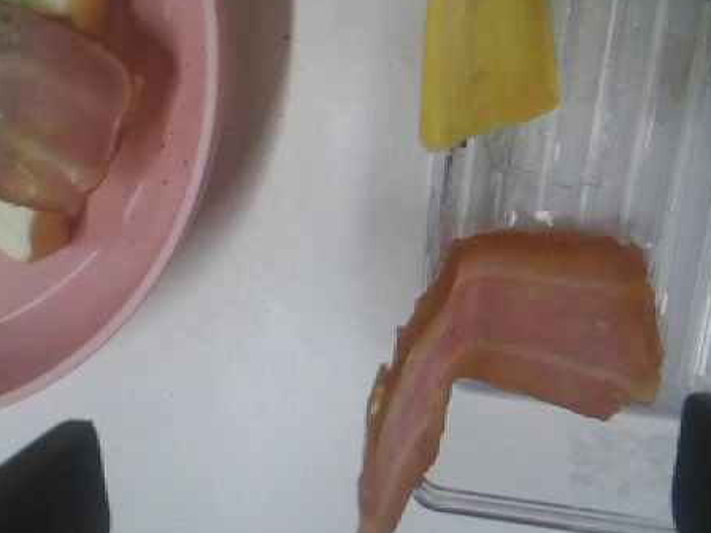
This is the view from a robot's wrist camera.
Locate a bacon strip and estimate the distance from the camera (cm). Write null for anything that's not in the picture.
(535, 329), 21.0 cm
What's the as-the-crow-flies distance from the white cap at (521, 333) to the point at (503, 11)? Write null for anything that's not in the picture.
null
